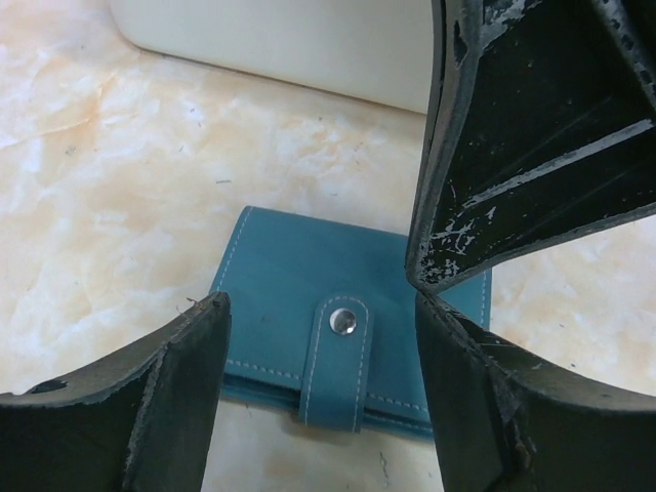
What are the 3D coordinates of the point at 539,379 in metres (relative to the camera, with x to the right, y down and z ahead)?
(0.038, 0.024, 0.079)

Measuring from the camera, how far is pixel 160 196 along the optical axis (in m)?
0.212

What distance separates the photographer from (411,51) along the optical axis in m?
0.218

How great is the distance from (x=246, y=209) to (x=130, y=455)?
5.11 inches

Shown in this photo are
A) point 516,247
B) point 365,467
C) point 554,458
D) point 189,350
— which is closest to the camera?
point 554,458

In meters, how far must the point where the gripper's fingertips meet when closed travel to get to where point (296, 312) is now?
0.018

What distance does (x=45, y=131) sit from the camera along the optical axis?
231mm

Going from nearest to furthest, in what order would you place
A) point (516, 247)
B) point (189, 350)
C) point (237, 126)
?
1. point (189, 350)
2. point (516, 247)
3. point (237, 126)

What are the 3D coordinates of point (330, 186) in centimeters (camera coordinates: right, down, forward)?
(0.1, -3.0, 22.0)

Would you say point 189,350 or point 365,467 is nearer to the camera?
point 189,350

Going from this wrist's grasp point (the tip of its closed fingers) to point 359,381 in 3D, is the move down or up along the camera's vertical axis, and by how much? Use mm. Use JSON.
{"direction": "down", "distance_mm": 26}

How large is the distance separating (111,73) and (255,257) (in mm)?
168

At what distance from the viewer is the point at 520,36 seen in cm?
9.6

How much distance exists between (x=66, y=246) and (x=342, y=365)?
5.31 inches

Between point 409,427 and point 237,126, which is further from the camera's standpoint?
point 237,126

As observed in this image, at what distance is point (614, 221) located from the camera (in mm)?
114

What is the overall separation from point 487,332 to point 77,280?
0.165m

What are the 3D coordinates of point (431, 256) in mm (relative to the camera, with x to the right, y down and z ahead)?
(31, 3, 135)

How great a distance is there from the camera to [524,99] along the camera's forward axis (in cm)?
10.5

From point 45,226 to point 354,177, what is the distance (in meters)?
0.147

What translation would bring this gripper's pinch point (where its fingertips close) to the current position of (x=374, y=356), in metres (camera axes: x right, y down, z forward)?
(0.019, 0.019, 0.007)

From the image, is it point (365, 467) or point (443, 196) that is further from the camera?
point (365, 467)

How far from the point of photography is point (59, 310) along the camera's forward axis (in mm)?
178

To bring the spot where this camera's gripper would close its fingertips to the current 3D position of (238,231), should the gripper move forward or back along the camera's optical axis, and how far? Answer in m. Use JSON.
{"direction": "forward", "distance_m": 0.035}

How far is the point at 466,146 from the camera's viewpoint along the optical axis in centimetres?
11.3

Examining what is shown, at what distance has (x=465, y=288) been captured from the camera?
0.172 metres

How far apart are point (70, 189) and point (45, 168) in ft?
0.068
